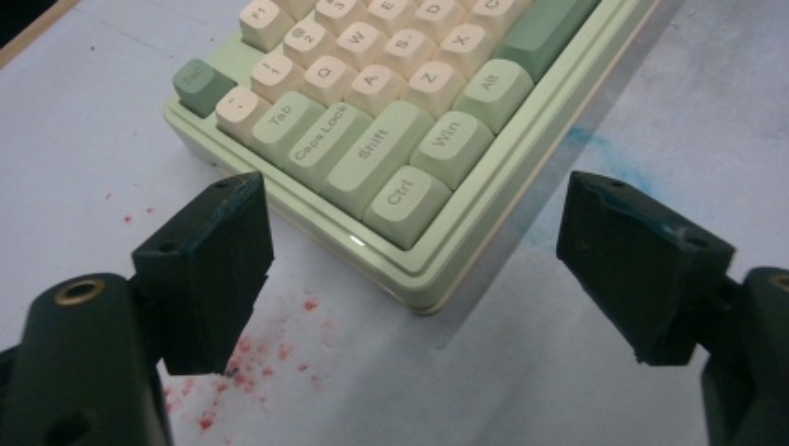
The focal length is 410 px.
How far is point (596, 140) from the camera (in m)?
0.140
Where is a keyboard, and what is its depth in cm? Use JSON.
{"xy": [395, 104], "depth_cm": 13.2}
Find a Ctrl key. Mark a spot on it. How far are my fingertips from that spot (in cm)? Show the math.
Where the fingertips would meet: at (412, 205), depth: about 10.8 cm
Ctrl key: at (412, 197), depth: about 11.6 cm
Ahead = object depth - fingertip depth = 11.6 - 10.8 = 0.8 cm
Right of the fingertips: about 0.0 cm
Down from the fingertips: about -0.3 cm
Distance = sqrt(ahead^2 + right^2 + down^2) = sqrt(0.8^2 + 0.0^2 + (-0.3)^2) = 0.9 cm
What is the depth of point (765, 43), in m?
0.138
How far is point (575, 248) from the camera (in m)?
0.097
